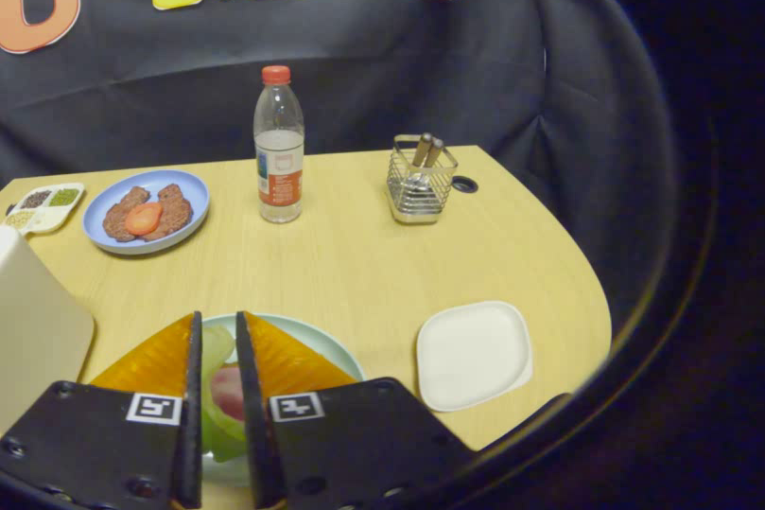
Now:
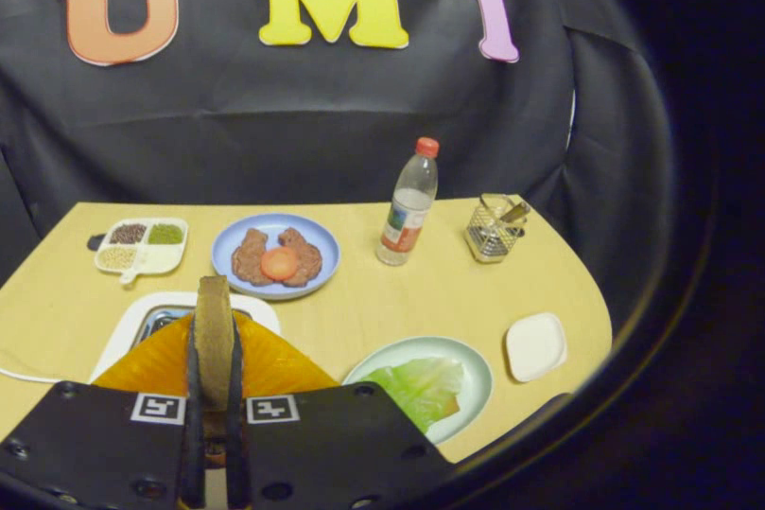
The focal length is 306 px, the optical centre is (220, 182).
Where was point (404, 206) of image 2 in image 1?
[263, 149]
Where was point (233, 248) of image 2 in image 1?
[110, 205]
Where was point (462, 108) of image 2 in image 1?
[396, 50]
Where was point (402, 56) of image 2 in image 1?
[308, 0]
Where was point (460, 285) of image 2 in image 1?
[367, 249]
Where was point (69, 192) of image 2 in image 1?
[12, 172]
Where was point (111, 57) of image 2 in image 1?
[28, 44]
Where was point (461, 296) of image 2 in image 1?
[366, 264]
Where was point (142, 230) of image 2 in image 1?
[47, 195]
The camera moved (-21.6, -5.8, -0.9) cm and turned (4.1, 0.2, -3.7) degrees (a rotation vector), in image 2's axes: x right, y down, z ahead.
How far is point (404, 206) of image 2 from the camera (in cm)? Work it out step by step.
Match in image 1: (263, 149)
Lens distortion: too large to triangulate
Depth by eye ≈ 39.3 cm
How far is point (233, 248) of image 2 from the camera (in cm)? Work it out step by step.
Match in image 1: (110, 205)
Lens distortion: too large to triangulate
Depth by eye ≈ 51.5 cm
